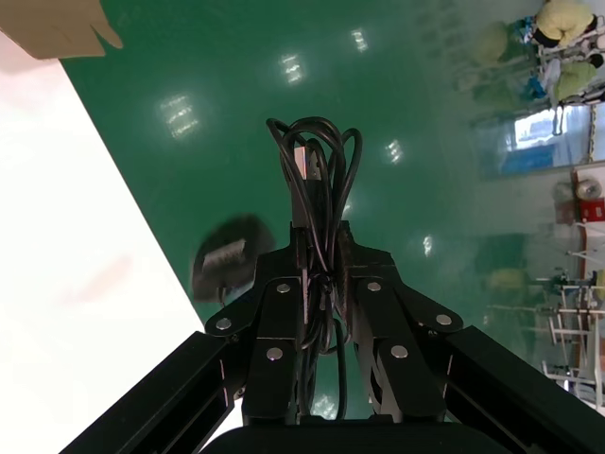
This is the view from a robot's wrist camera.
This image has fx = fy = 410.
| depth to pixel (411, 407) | 7.6 cm |
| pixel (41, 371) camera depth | 34.0 cm |
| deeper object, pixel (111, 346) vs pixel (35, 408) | pixel (111, 346) |
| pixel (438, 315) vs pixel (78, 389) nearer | pixel (438, 315) |
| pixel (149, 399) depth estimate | 7.8 cm |
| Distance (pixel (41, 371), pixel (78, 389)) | 3.9 cm |
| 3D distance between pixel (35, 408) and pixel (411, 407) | 37.4 cm |
